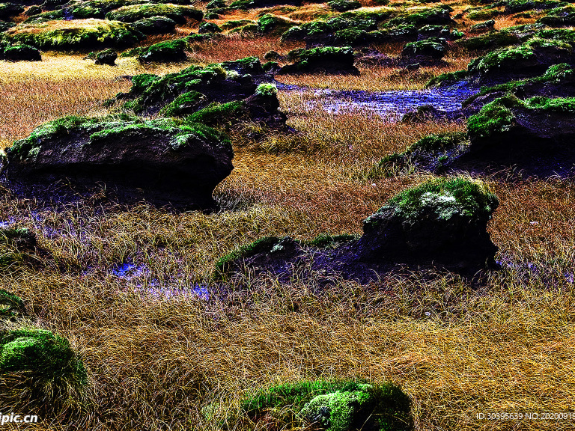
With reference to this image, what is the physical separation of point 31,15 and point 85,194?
168 feet

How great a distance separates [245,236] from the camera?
24.1 feet

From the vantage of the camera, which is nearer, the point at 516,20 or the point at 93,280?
the point at 93,280

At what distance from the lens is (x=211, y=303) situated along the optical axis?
5.57 m

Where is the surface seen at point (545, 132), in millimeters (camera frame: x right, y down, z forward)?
(4860, -1562, 10354)

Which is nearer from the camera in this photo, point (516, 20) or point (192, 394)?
point (192, 394)

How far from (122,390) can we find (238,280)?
7.14ft

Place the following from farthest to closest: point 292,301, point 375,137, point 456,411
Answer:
point 375,137 > point 292,301 > point 456,411

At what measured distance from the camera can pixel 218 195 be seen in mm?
8979

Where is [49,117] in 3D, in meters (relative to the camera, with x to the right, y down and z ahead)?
(-6.61, -2.71, 14.56)

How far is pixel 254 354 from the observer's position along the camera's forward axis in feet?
15.0

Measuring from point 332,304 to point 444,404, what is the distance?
1.77 meters

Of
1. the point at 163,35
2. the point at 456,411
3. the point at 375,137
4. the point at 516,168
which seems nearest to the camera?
the point at 456,411

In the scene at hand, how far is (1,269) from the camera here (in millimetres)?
6056

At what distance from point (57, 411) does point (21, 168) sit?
598cm

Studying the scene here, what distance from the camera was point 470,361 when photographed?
14.5ft

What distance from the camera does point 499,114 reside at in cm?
1060

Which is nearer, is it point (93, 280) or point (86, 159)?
point (93, 280)

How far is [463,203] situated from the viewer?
19.5 feet

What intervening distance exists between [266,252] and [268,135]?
255 inches

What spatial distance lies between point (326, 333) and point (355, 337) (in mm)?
267

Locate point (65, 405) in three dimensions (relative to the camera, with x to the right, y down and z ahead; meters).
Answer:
(-1.56, 1.34, 3.69)

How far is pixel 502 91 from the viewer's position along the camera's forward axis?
16.2m
